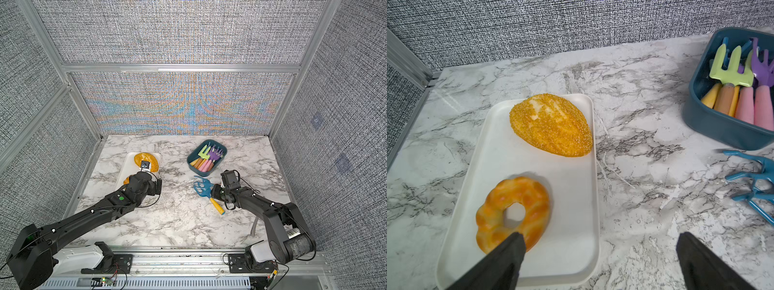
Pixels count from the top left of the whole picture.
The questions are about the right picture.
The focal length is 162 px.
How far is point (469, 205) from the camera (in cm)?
25.7
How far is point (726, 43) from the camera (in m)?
0.337
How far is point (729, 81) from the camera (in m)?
0.282
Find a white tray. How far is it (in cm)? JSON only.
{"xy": [573, 200], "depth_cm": 25.0}
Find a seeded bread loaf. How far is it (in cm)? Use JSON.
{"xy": [551, 125], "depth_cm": 25.7}
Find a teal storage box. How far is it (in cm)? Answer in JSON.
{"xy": [724, 133], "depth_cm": 25.7}
